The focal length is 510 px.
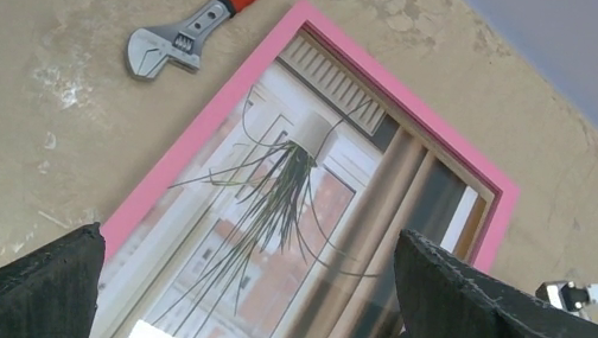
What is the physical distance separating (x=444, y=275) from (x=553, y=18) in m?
0.70

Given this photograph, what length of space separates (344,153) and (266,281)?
0.531 ft

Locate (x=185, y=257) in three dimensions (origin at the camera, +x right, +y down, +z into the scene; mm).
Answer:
(-99, 77, 439)

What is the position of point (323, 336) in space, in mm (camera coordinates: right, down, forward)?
(22, 157, 486)

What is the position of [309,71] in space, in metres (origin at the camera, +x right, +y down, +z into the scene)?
(0.010, -0.105, 0.549)

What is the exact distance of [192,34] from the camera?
482 mm

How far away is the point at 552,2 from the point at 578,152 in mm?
224

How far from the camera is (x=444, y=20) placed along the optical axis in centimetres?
68.2

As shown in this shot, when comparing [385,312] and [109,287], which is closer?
[109,287]

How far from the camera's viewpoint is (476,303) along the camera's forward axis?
0.304 ft

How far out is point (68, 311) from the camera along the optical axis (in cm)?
11.8

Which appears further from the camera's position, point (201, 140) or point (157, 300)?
point (201, 140)

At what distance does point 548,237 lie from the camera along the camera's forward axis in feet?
2.24

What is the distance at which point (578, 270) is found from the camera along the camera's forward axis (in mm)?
696

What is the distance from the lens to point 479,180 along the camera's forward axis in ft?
2.09

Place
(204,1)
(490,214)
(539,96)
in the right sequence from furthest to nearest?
(539,96) > (490,214) > (204,1)

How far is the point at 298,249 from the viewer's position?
49.3 centimetres

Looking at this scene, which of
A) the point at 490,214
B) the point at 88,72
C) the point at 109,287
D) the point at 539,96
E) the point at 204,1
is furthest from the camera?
the point at 539,96

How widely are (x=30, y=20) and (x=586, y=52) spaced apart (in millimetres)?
693

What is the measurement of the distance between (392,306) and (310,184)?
15.2 centimetres

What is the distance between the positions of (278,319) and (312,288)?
46 millimetres

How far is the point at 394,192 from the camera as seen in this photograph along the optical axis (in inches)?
22.28

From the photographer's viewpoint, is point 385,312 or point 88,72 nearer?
point 88,72
